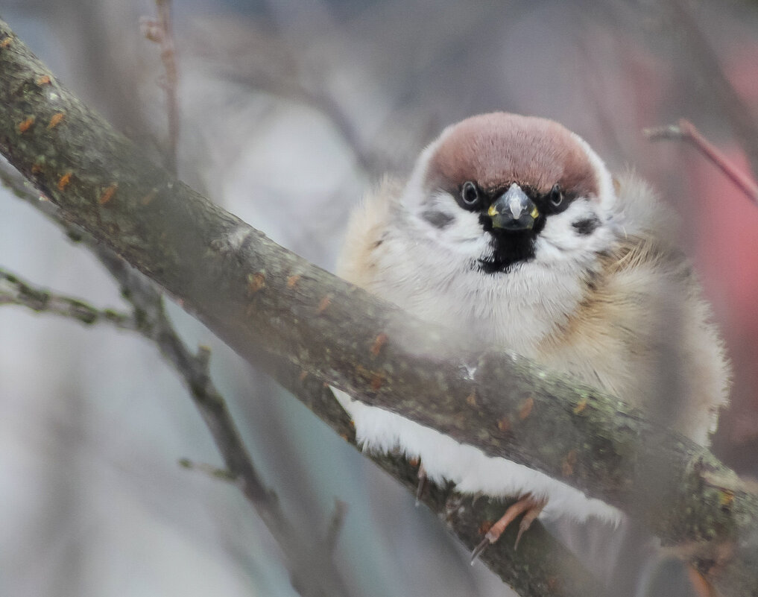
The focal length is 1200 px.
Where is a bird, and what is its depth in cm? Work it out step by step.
Position in the image: (536, 291)
Edges: (424, 151), (700, 443)
Apparent span = sqrt((700 - 424)^2 + (443 - 151)^2) = 402 px
Actual span: about 6.8 cm
Depth = focal length * actual span / apparent span = 1200 * 6.8 / 402 = 20.3 cm
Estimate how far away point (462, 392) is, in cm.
15.6
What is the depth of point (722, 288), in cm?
20.8
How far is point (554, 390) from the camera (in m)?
0.16
